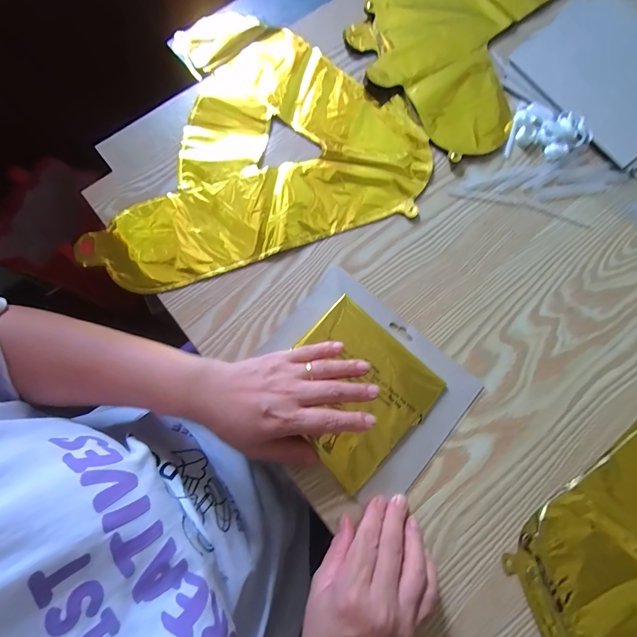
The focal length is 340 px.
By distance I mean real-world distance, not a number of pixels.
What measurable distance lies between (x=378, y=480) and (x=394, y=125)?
0.40 m

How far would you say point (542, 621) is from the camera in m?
0.29

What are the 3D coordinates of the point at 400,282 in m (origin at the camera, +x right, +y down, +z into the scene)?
(0.088, -0.038, 0.369)

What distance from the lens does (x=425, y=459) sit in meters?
0.33

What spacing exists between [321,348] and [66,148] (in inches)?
31.65

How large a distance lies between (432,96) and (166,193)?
33.7cm

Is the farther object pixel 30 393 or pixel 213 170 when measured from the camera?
pixel 213 170

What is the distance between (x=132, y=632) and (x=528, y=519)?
1.054 feet

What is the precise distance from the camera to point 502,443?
330 millimetres

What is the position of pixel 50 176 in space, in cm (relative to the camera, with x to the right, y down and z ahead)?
(-61.7, -32.6, 79.5)

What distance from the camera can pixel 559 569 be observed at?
0.985 feet

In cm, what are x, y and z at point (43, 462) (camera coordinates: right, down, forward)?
(-16.0, 8.4, 20.0)

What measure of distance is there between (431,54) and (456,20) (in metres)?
0.09

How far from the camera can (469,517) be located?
31.6 cm

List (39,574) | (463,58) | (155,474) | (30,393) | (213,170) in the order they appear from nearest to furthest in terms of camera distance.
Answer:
(39,574) → (155,474) → (30,393) → (213,170) → (463,58)

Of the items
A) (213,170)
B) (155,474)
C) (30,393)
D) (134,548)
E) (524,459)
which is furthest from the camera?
(213,170)

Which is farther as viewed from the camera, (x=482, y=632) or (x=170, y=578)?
(x=482, y=632)

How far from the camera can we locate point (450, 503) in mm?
317

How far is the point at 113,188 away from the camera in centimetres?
39.1

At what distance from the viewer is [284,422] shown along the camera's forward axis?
0.28 meters

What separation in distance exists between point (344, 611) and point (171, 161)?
0.46 metres

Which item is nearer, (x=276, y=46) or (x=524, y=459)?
(x=524, y=459)

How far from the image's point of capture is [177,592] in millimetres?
206
